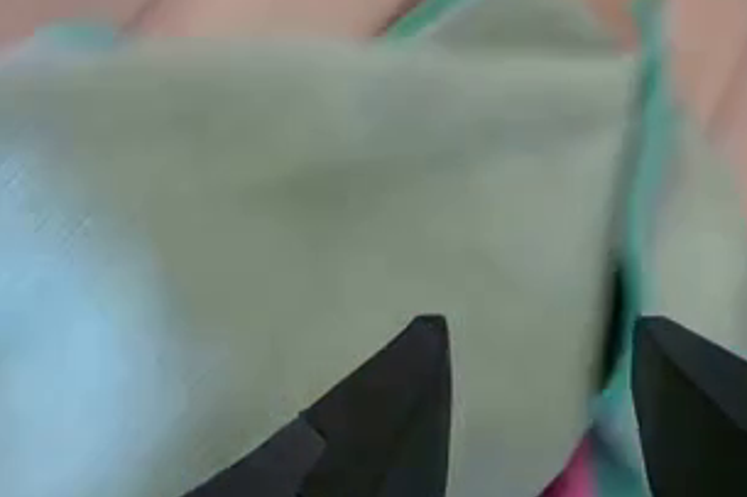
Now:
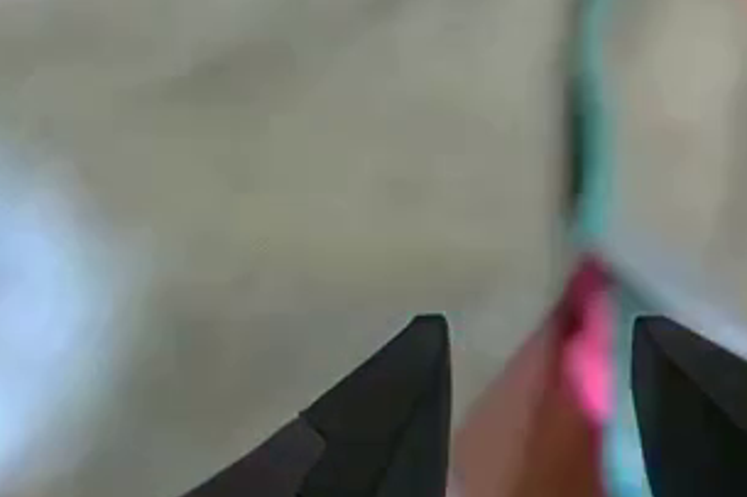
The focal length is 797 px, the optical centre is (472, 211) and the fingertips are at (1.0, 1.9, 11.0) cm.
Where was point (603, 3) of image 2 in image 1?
[645, 185]
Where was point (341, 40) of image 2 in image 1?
[423, 176]
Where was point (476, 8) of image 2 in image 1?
[542, 170]
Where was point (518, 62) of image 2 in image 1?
[573, 226]
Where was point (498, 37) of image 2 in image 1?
[560, 200]
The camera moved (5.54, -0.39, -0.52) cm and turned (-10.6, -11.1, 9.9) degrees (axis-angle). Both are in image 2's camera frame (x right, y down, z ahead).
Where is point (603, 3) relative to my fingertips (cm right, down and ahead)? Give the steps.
Match in image 1: (645, 185)
Lens distortion: small
With the camera's turn undone = (645, 185) rotated by (10.6, 11.1, -9.9) degrees = (802, -18)
Shift in x = 802 - 603 = 199 px
Pixels from centre = 802 - 472 = 330 px
Depth = (focal length * move right - pixels from centre * move ahead) / shift = (797 * 5.54 - 330 * (-0.52)) / 199 = (4415.38 - (-171.6)) / 199 = 4586.98 / 199 = 23.1 cm
Right of the camera = (x - centre x) * depth / focal length = (603 - 472) * 23.1 / 797 = 3.8 cm
Down from the camera = (y - centre y) * depth / focal length = (3 - 211) * 23.1 / 797 = -6.0 cm
Offset = (right, down, depth) - fingertips = (3.8, -6.0, 23.1) - (1.0, 1.9, 11.0) = (2.8, -7.9, 12.1) cm
Is that point where the fingertips would close? no
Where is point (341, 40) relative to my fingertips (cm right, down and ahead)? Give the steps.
Match in image 1: (423, 176)
Lens distortion: small
With the camera's turn undone = (423, 176) rotated by (10.6, 11.1, -9.9) degrees = (560, 21)
Shift in x = 560 - 341 = 219 px
Pixels from centre = 560 - 472 = 88 px
Depth = (focal length * move right - pixels from centre * move ahead) / shift = (797 * 5.54 - 88 * (-0.52)) / 219 = (4415.38 - (-45.76)) / 219 = 4461.14 / 219 = 20.4 cm
Right of the camera = (x - centre x) * depth / focal length = (341 - 472) * 20.4 / 797 = -3.4 cm
Down from the camera = (y - centre y) * depth / focal length = (40 - 211) * 20.4 / 797 = -4.4 cm
Offset = (right, down, depth) - fingertips = (-3.4, -4.4, 20.4) - (1.0, 1.9, 11.0) = (-4.4, -6.3, 9.4) cm
Is that point where the fingertips would close? no
